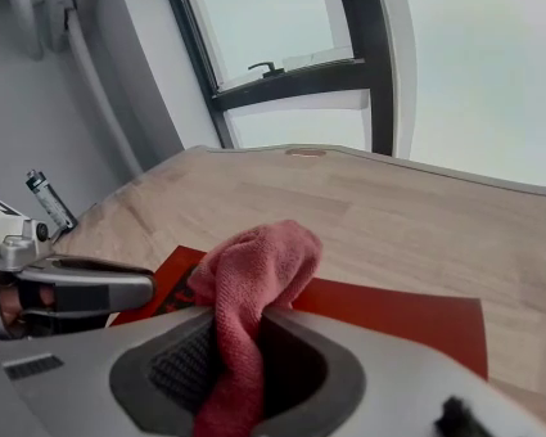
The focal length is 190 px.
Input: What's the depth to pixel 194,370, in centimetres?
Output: Approx. 7.0 centimetres.
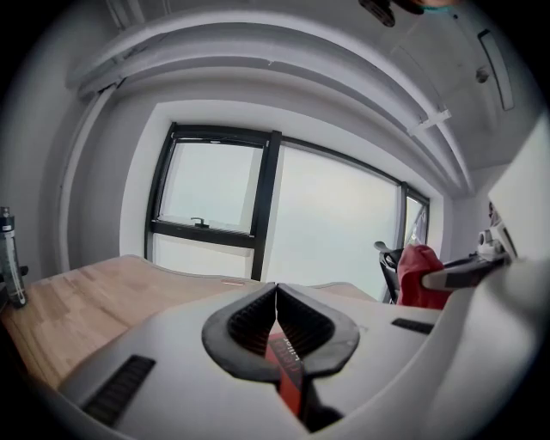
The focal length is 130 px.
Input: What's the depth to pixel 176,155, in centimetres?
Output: Approx. 89.1 centimetres.
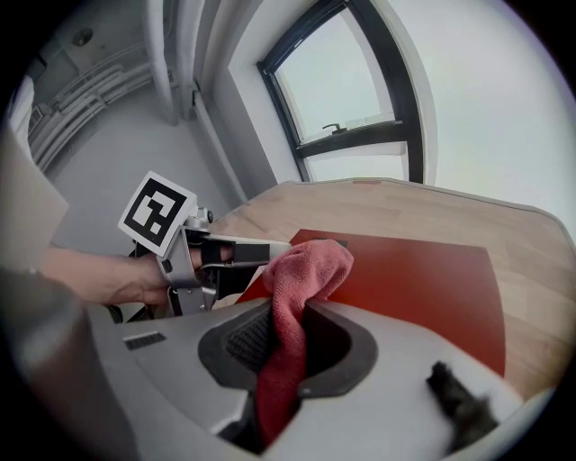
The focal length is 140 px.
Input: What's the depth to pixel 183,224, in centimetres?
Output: Approx. 10.5 centimetres.
